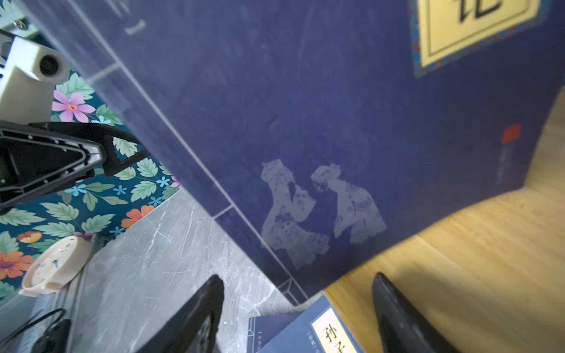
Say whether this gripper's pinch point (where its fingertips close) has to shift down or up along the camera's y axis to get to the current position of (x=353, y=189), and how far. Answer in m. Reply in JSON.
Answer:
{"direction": "up", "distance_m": 0.043}

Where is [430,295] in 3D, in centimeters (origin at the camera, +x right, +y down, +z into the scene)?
(6.3, 5.5, 9.3)

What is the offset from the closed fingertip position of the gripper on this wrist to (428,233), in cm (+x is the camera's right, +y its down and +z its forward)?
(7.3, -1.8, 1.4)

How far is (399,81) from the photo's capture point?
0.069 metres

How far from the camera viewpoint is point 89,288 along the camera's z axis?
1.496 ft

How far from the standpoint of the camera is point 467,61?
0.225 ft

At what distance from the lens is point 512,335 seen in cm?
7.8

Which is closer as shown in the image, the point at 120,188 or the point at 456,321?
the point at 456,321

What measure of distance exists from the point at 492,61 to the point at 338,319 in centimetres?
27.1

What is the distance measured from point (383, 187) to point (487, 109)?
4.8 centimetres

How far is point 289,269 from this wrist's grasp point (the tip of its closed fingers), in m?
0.007

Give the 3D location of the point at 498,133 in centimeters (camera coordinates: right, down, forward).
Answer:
(8.6, -1.5, 8.4)

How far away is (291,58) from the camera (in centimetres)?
6.1

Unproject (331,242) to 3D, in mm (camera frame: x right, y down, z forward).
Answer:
(17, 32, 93)

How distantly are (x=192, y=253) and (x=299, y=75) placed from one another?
1.503ft

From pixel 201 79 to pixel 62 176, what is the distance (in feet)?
0.721

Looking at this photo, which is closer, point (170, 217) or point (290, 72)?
point (290, 72)

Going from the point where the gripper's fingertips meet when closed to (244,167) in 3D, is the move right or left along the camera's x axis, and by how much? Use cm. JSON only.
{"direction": "left", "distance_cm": 1.7}

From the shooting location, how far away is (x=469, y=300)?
0.088 metres

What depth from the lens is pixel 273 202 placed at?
0.079 metres

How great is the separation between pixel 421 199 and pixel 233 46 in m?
0.097

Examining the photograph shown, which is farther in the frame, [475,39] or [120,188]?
[120,188]

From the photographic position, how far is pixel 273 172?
7.4 cm

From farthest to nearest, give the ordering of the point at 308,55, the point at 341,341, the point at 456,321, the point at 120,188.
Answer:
the point at 120,188, the point at 341,341, the point at 456,321, the point at 308,55

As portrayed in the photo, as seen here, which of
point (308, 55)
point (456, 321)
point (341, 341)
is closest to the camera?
point (308, 55)

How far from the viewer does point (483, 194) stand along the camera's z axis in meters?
0.101

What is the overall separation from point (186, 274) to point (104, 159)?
29.3 cm
